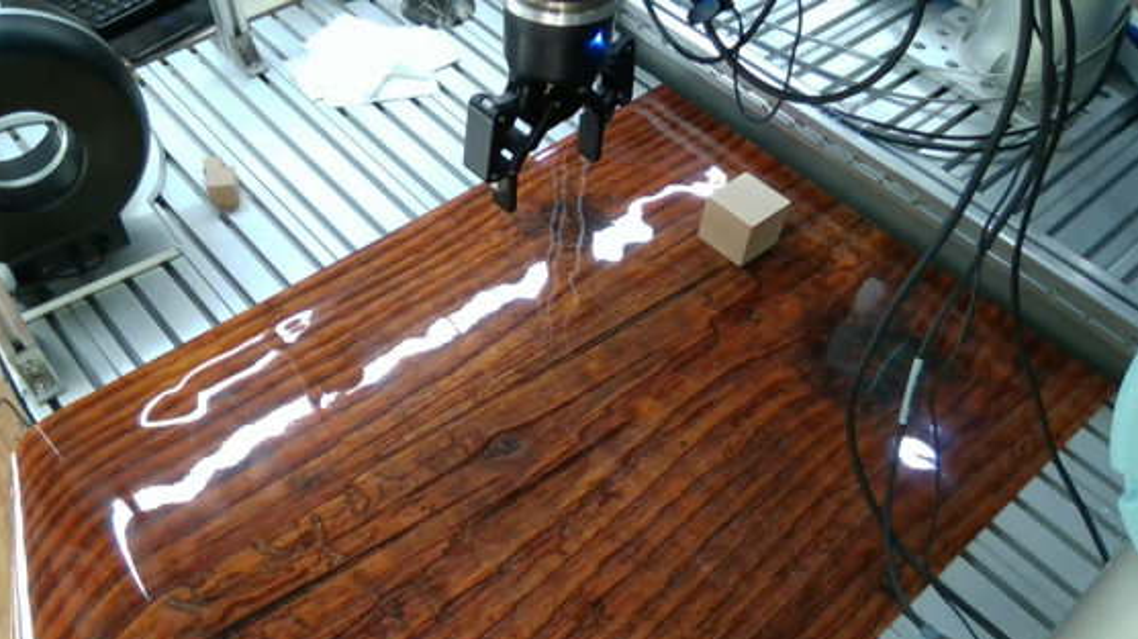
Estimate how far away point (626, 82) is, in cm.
71.2
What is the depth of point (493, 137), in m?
0.647
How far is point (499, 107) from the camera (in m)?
0.633
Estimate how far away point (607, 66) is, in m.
0.701
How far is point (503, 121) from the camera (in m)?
0.644
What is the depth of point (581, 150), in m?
0.761
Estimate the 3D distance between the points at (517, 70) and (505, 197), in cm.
10.3
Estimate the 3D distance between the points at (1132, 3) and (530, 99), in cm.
36.7
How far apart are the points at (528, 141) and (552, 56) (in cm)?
7.0
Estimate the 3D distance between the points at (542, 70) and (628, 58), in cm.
9.9
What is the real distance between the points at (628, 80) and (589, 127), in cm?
4.7
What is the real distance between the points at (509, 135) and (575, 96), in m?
0.055
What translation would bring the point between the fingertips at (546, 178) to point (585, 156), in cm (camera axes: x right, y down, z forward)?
3.2, -2.1, 1.6
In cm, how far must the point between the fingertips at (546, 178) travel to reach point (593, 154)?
4.3
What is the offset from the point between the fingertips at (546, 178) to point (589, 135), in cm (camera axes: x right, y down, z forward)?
3.4, -3.3, -0.1
